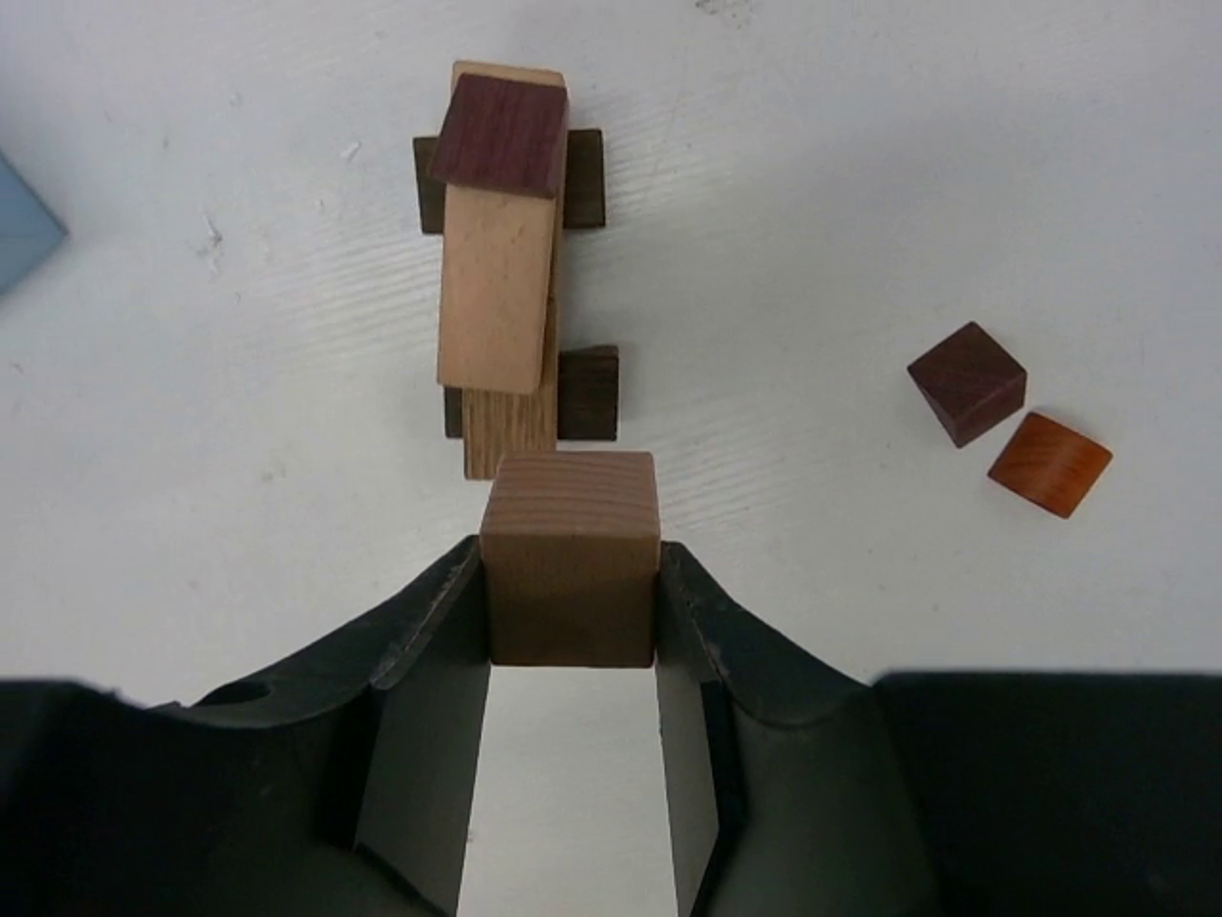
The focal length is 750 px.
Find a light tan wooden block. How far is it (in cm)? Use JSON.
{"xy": [503, 234], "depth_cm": 21.2}
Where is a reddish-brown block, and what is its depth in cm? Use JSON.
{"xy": [969, 381], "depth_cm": 26.8}
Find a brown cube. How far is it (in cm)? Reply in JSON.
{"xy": [569, 533], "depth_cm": 12.4}
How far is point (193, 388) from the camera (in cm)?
28.5
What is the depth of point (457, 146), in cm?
18.7
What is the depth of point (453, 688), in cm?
10.6
